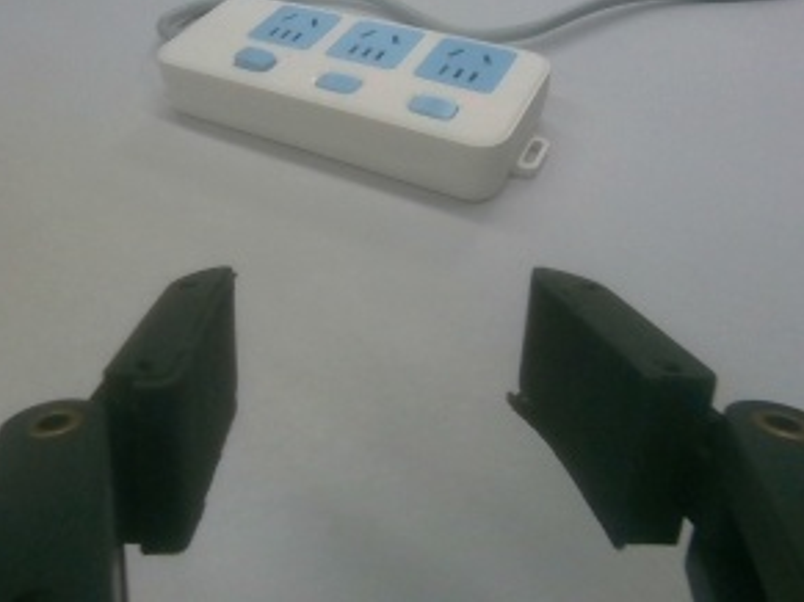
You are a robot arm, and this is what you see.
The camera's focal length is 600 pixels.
- the white power strip seen at [407, 100] camera range: 0.23 metres
